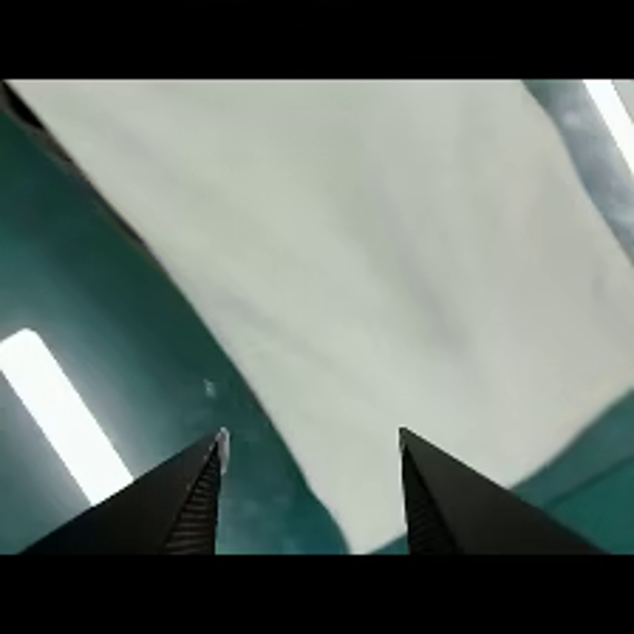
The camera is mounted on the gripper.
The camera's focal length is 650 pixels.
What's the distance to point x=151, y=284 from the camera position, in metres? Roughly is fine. around 0.38 metres
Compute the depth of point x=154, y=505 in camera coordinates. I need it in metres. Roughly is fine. around 0.12 metres
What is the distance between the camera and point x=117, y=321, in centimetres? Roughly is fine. around 39 centimetres
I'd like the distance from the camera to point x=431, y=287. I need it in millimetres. around 379 millimetres
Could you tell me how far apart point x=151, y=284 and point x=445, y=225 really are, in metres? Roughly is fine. around 0.18 metres
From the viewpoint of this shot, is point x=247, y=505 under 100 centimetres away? yes
